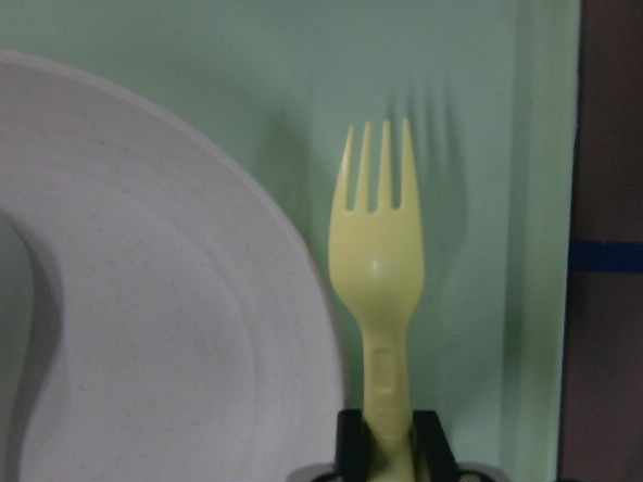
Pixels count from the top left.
**What's the left/right, up/down, in/out move that gets the jaws onto the fork? A rough figure will do.**
Left by 0 centimeters, then up by 6 centimeters, then back by 0 centimeters.

**If you want to line up with the plate at pixel (181, 380), is it a left or a right move?**
Left.

**Tell me how far into the scene the plate at pixel (181, 380) sits, measured from the camera. A rough figure will do.**
~17 centimeters.

**Relative to the claw's center line in the wrist camera, how far up or down is the plate at pixel (181, 380)? A rough figure will do.**
Up by 2 centimeters.

